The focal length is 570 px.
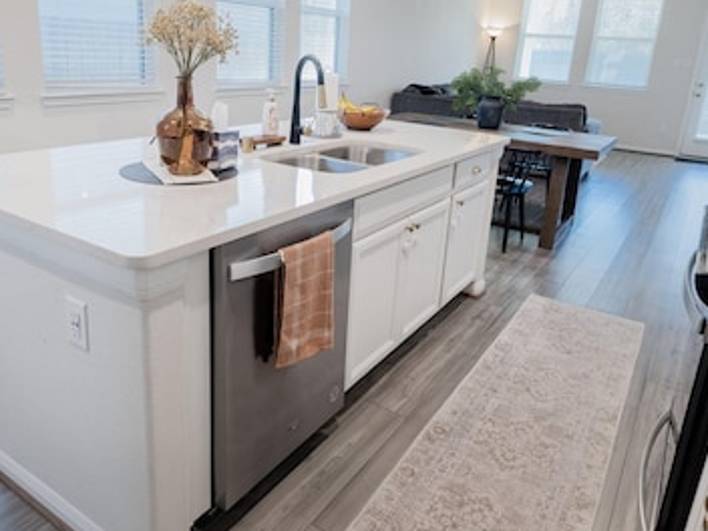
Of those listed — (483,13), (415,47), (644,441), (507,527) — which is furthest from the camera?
(483,13)

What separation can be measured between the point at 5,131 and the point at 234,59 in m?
2.00

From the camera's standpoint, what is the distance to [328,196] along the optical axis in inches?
64.8

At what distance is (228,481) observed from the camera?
5.27 feet

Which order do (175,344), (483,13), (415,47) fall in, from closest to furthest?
(175,344) < (415,47) < (483,13)

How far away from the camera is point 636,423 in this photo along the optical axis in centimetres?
230

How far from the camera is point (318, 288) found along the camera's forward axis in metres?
1.64

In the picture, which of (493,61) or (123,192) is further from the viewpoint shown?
(493,61)

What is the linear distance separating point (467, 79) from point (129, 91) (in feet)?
7.86

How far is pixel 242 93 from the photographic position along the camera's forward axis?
4765 mm

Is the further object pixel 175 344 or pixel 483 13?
pixel 483 13

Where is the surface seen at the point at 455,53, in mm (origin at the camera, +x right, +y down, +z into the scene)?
(1513, -3191, 8366)

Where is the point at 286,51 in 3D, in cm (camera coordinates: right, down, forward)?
(-62, -196, 505)

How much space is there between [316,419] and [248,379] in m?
0.48

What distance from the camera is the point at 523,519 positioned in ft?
5.96

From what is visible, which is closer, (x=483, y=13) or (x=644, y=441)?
(x=644, y=441)

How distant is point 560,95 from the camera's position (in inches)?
354

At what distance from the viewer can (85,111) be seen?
358 centimetres

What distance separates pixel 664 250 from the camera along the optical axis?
4.27m

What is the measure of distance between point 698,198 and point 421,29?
148 inches

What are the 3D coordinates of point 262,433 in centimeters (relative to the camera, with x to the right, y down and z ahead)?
(-26, 47, 168)

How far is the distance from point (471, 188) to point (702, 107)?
709cm

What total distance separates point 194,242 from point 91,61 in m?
3.01
